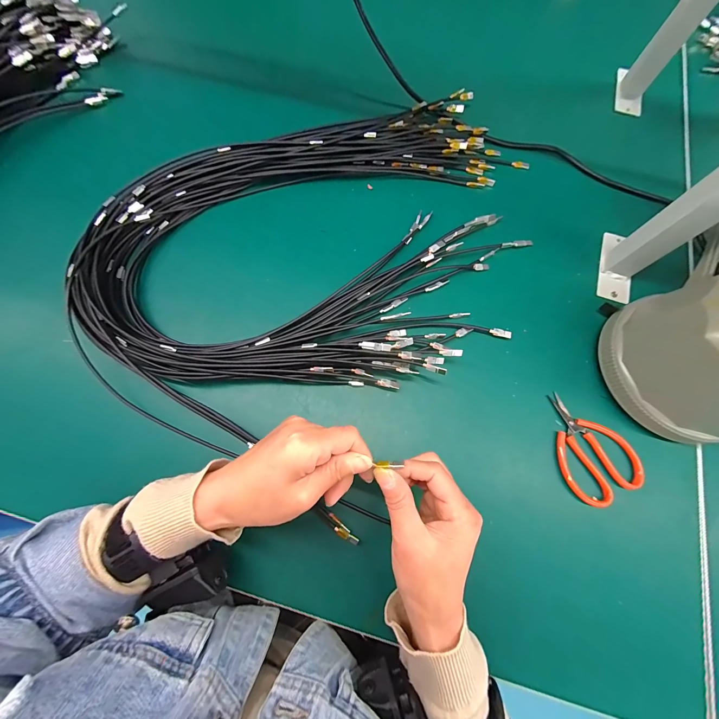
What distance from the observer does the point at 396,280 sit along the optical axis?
378 millimetres

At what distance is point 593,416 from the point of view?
34.4cm

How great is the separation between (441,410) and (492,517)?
0.375 ft

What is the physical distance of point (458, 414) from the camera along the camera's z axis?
344 millimetres

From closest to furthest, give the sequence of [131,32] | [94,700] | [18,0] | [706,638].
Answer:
[94,700], [706,638], [18,0], [131,32]

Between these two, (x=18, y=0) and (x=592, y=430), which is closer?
(x=592, y=430)

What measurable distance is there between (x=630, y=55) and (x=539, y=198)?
1.115 feet

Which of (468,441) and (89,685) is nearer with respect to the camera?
(89,685)

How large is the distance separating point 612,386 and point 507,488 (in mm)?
162

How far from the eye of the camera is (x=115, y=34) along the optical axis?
19.51 inches

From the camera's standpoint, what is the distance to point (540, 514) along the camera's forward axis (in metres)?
0.316

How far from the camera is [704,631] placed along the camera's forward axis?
28.3 centimetres

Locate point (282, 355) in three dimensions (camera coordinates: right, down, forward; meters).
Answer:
(-0.085, -0.004, 0.338)

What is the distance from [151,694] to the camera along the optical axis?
17.9 centimetres

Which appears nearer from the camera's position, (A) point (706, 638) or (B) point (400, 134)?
(A) point (706, 638)

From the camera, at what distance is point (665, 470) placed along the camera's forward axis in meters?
0.328

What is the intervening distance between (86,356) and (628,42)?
91.5 cm

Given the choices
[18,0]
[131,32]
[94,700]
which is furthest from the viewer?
[131,32]

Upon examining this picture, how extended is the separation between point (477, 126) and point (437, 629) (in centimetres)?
59.1

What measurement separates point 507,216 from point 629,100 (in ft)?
0.997

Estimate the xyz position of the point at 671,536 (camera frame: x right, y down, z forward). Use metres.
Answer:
(0.314, 0.178, 0.311)

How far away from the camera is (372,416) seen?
0.338 metres

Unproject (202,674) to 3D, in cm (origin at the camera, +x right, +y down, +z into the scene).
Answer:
(-9.9, 19.9, 19.6)
